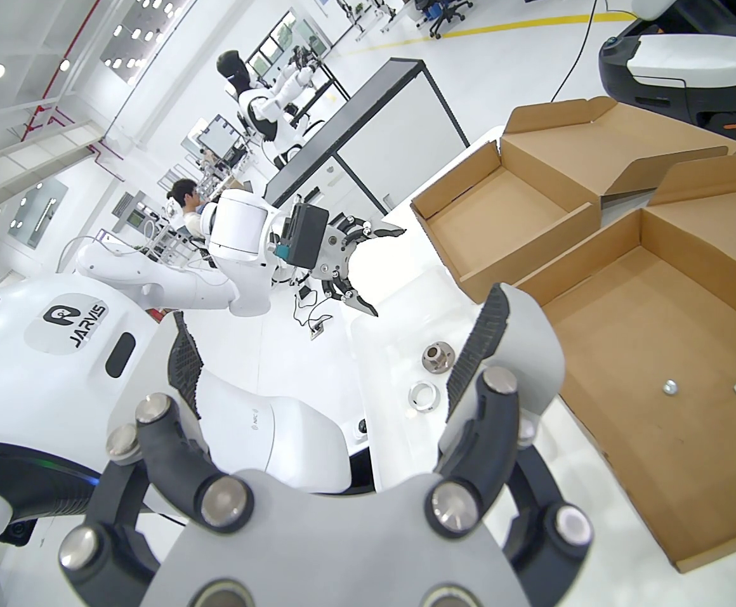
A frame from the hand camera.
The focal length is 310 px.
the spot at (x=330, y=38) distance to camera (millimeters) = 4416
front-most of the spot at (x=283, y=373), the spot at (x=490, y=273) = spot at (x=490, y=273)
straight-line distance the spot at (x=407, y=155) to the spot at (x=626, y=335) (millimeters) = 828
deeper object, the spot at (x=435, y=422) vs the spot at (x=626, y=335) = spot at (x=435, y=422)
